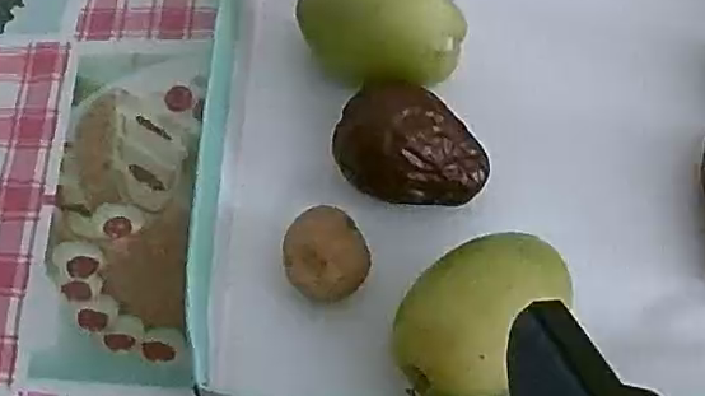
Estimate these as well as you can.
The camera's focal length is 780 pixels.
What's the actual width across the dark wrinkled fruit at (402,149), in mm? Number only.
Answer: 45
